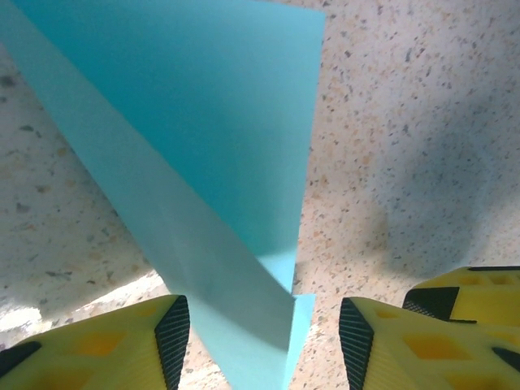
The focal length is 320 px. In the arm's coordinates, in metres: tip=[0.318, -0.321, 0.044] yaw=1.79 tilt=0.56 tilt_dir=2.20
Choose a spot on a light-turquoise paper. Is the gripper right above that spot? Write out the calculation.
Light-turquoise paper: at (181, 99)
Going straight down, the gripper lands at: (222, 266)
Gap right in the picture ≈ -0.012 m
Gap up in the picture ≈ 0.061 m
Picture right, in the arm's axes = (cos(yaw), sin(yaw)) = (cos(1.79), sin(1.79)) = (-0.217, 0.976)
Picture up, in the arm's axes = (-sin(yaw), cos(yaw)) = (-0.976, -0.217)
Move = gap right × picture right + gap up × picture up = -0.012 × (-0.217, 0.976) + 0.061 × (-0.976, -0.217) = (-0.057, -0.025) m
Target = tip + move = (0.318, -0.321) + (-0.057, -0.025) = (0.261, -0.346) m
Distance to move = √((-0.057)² + (-0.025)²) = 0.062 m
Lined up (within 0.02 m)? 0.062 ≥ 0.02, so no
